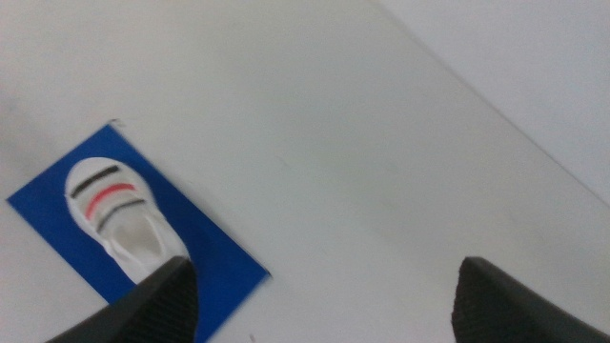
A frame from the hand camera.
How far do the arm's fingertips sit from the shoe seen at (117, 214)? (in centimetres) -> 25.2 centimeters.
